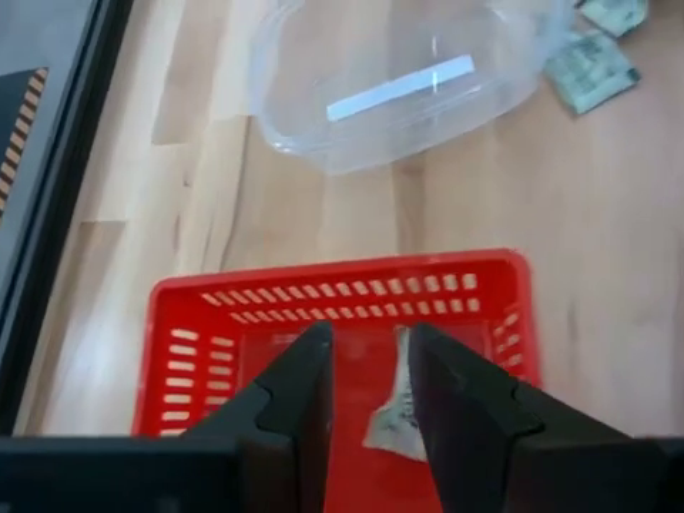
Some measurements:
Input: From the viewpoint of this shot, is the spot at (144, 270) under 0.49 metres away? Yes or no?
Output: Yes
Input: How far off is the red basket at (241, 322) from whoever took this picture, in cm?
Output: 22.1 centimetres or so.
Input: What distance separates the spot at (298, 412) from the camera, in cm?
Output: Roughly 6.4 centimetres from the viewpoint.
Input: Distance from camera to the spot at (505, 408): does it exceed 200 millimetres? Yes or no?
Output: No
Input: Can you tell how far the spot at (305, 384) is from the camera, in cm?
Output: Looks like 7.3 centimetres.
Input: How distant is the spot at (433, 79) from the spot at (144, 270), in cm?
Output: Best guess: 19.8 centimetres.
